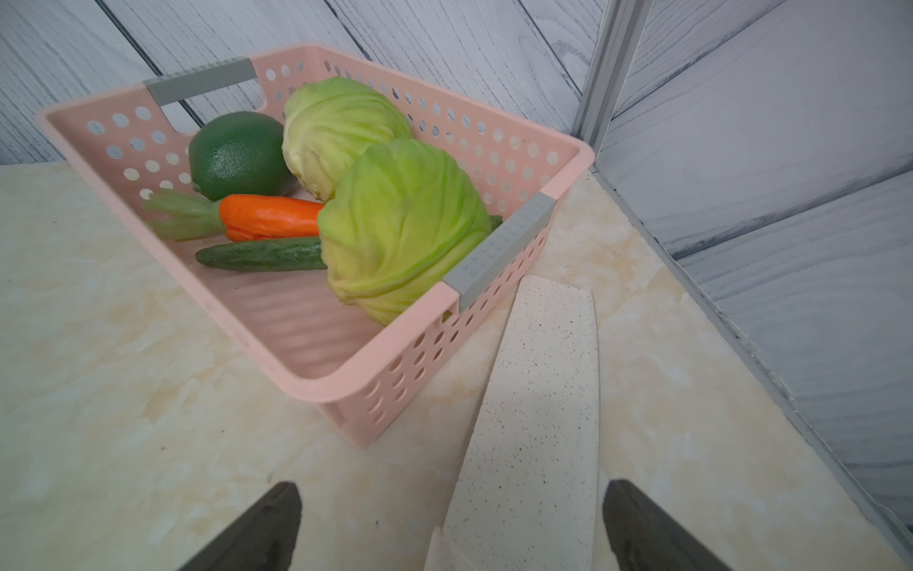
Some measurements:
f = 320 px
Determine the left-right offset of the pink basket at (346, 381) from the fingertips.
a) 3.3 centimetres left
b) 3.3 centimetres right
a)
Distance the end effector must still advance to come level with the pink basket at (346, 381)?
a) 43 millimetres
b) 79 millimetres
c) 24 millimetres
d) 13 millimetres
d)
